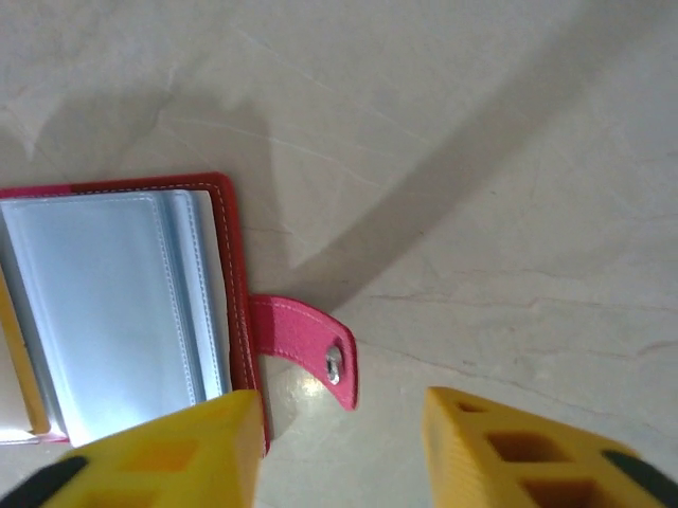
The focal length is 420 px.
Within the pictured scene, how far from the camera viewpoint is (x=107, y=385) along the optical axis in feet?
0.49

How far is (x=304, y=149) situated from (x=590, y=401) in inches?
4.76

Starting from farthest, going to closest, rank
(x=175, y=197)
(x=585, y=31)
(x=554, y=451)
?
(x=175, y=197), (x=585, y=31), (x=554, y=451)

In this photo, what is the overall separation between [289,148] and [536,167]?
0.236 ft

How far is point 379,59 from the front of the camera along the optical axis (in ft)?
0.38

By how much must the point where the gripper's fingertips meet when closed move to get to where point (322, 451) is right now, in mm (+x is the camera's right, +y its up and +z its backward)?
(-6, -38, -62)

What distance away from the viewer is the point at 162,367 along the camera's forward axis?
143 mm

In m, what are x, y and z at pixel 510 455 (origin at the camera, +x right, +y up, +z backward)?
(0.031, -0.035, -0.073)

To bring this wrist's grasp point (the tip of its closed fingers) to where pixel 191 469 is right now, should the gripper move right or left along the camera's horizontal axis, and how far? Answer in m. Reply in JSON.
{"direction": "left", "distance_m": 0.022}

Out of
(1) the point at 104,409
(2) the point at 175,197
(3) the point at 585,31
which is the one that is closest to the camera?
(3) the point at 585,31

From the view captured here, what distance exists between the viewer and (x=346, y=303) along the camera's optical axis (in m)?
0.14

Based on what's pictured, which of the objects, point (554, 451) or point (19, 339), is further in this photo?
point (19, 339)

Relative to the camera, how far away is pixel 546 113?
0.371 feet

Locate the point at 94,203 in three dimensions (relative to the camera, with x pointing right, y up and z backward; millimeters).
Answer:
(-76, 17, -132)

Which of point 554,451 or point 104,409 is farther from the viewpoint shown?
point 104,409

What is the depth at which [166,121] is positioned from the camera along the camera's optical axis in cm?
13.2

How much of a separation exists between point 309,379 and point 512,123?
104mm

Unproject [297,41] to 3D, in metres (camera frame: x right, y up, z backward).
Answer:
(-0.011, 0.062, -0.119)

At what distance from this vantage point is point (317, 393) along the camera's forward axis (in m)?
0.15

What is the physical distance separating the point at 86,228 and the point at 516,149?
0.14 meters

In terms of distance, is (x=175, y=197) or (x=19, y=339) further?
(x=19, y=339)

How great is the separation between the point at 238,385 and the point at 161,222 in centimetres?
6.2

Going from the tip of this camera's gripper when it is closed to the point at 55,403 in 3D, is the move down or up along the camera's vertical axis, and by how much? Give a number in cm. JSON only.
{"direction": "down", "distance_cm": 2.3}

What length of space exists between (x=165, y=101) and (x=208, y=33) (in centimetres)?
2.5

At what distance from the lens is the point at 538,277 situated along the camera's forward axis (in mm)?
125

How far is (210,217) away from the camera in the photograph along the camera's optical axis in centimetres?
13.0

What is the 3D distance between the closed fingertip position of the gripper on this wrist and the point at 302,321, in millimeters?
45
